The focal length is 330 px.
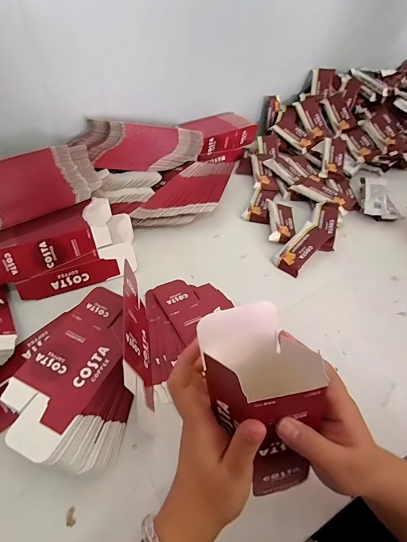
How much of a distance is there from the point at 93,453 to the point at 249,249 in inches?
15.50

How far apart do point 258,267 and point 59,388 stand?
1.186 feet

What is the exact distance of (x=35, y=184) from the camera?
493 mm

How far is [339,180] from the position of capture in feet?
2.545

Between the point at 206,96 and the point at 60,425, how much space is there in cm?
88.4

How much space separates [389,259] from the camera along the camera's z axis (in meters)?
0.606

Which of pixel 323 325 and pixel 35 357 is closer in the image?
pixel 35 357

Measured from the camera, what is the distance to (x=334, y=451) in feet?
0.811

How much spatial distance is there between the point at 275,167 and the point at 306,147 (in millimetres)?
139

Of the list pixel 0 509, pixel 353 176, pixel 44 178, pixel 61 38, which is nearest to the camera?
pixel 0 509

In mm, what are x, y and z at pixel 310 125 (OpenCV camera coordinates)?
(277, -381, 870)

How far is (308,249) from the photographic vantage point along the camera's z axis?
0.582 m

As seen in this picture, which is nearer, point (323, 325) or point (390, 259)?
point (323, 325)

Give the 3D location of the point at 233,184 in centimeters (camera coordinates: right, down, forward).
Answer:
(6.9, -20.3, 77.5)

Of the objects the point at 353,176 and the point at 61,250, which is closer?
the point at 61,250

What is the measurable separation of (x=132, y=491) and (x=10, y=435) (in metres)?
0.142

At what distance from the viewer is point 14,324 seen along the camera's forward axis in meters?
0.494

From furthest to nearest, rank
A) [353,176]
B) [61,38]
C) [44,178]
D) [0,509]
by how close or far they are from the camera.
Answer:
1. [353,176]
2. [61,38]
3. [44,178]
4. [0,509]

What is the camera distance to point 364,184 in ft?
2.463

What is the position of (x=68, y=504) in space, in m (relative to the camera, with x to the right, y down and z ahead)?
(-0.142, 0.244, 0.349)

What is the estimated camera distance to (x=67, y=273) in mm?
529

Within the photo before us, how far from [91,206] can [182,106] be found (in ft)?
1.468

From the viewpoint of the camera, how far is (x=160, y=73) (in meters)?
0.760
